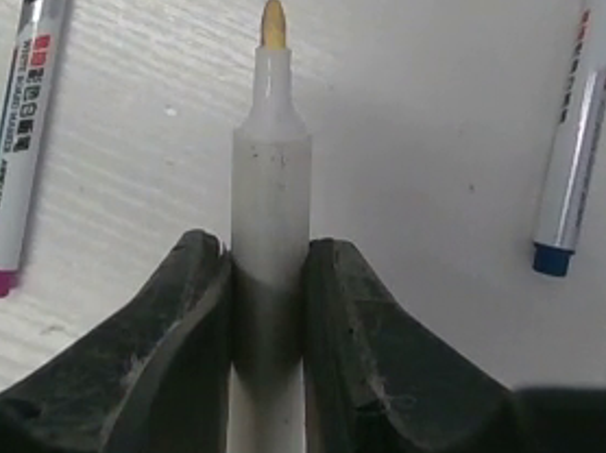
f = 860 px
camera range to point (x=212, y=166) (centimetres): 22.2
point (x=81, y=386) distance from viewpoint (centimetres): 8.0
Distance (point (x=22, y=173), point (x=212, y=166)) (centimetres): 4.8
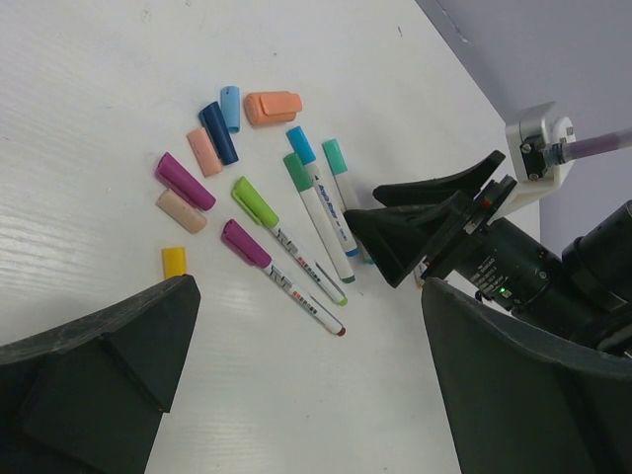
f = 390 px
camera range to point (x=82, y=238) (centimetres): 19.9
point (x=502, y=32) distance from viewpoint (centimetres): 58.3
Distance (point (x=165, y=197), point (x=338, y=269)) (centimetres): 16.3
